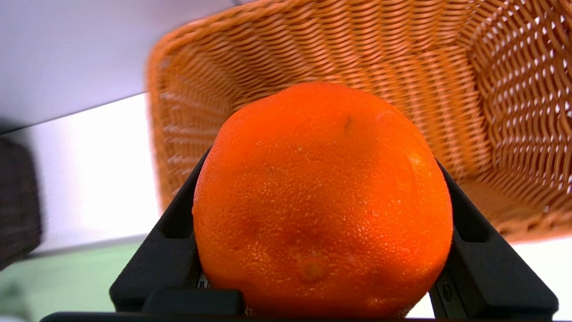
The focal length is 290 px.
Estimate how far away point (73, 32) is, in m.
0.231
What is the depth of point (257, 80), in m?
0.282
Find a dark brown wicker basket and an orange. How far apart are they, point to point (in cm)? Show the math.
Dark brown wicker basket: at (20, 222), depth ≈ 32.4 cm
Orange: at (322, 215), depth ≈ 6.4 cm
Gap in the image plane ≈ 31.3 cm
Depth gap = 32.4 - 6.4 = 26.0 cm
Total distance = √(gap in the image plane² + depth gap²) = √(31.3² + 26.0²) = 40.7 cm
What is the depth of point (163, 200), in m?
0.215
